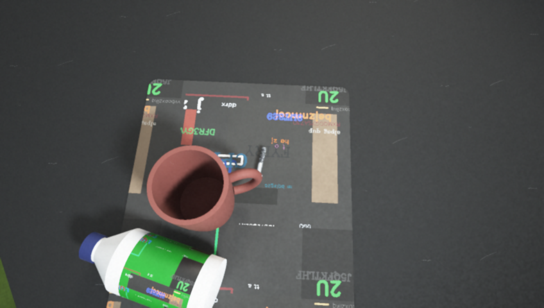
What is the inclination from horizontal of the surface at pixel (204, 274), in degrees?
25°
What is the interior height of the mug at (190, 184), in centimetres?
9 centimetres
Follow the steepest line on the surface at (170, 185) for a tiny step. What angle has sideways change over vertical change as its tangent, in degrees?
3°
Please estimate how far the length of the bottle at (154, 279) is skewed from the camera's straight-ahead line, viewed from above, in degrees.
71°
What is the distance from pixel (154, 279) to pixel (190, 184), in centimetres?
12 centimetres
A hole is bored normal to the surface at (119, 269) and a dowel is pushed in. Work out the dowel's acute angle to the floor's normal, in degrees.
13°
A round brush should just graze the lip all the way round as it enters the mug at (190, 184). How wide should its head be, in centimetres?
7 centimetres
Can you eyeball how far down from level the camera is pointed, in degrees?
71°
